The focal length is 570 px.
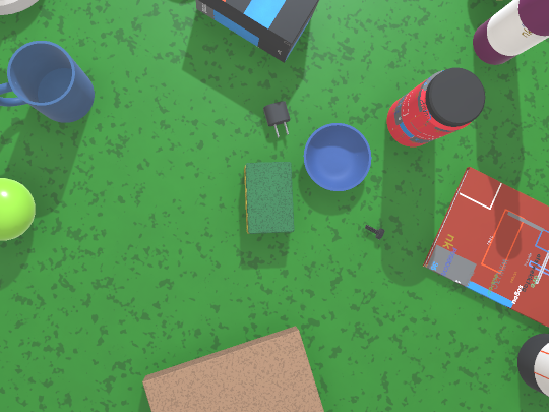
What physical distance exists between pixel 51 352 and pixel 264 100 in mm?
412

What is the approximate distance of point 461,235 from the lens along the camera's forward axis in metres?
0.741

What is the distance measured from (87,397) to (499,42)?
0.671 meters

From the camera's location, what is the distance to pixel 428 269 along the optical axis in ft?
2.444

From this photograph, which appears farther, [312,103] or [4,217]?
[312,103]

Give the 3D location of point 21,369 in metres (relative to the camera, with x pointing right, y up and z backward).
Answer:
(-0.307, -0.199, -0.687)

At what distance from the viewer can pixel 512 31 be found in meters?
0.672

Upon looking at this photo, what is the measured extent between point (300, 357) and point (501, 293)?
0.915ft

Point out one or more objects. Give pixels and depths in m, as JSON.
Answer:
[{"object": "bowl", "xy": [338, 157], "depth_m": 0.735}, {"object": "mug", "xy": [46, 81], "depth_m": 0.700}, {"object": "plug", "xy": [277, 115], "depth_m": 0.712}, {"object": "jar", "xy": [436, 107], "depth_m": 0.601}]

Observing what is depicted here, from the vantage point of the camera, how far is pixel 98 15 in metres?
0.714

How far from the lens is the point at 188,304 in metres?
0.711

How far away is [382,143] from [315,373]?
0.309 m

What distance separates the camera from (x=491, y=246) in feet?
2.444

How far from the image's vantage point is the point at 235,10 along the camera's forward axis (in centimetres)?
66.0

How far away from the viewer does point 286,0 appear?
26.12 inches

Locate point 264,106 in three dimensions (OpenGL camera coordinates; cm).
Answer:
(-1.2, 12.6, -71.6)

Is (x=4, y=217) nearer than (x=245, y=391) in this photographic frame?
Yes
